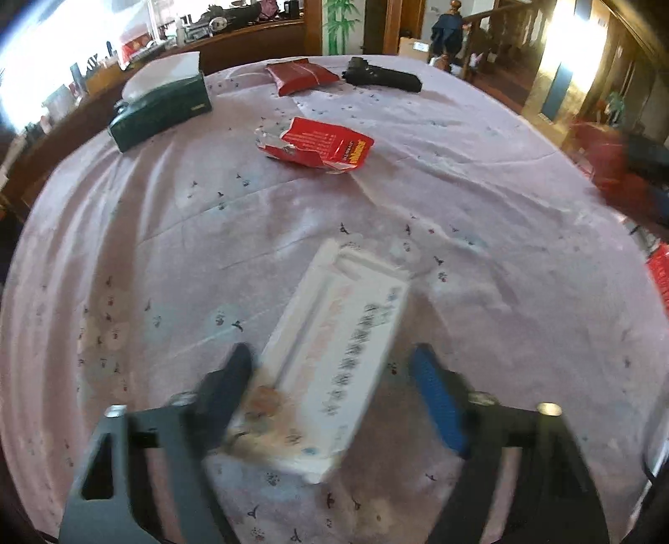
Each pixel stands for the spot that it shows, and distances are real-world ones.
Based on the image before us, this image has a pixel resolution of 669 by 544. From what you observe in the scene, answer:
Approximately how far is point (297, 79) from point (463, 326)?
35.8 cm

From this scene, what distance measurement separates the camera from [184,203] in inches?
7.03

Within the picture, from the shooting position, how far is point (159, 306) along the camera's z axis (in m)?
0.136

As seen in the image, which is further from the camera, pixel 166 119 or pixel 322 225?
pixel 166 119

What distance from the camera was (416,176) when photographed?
0.190m

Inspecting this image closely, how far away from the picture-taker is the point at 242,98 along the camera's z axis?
28.1 cm

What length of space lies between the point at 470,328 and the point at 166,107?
402 millimetres

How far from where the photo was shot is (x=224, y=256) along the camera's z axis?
15.3 centimetres

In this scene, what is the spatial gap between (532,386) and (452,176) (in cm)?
17.6

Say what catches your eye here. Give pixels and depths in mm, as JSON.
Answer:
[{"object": "white medicine box", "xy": [335, 360], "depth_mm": 107}, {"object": "dark green tissue box", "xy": [161, 107], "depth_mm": 223}, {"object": "pink tablecloth", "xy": [502, 209], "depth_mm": 177}, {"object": "red packet", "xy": [299, 75], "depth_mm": 283}]

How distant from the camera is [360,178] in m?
0.187

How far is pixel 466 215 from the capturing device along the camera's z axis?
17.1 cm

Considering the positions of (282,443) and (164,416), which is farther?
(282,443)

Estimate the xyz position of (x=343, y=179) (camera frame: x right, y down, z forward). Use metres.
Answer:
(0.008, -0.076, 0.187)

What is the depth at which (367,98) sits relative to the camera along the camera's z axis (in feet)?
0.884

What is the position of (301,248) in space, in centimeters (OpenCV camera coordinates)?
(-1.9, -1.8, 15.6)

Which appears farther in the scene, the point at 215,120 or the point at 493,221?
the point at 215,120

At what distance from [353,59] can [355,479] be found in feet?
1.760
